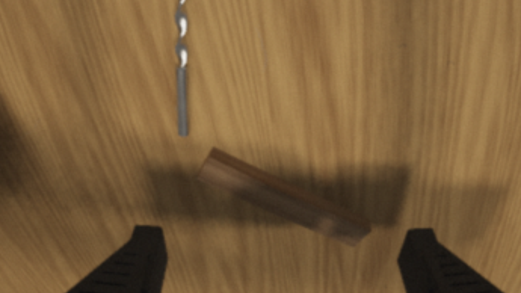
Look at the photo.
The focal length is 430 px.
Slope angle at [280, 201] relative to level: 1°
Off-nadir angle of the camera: 37°
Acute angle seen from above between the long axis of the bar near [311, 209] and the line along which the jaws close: 27°
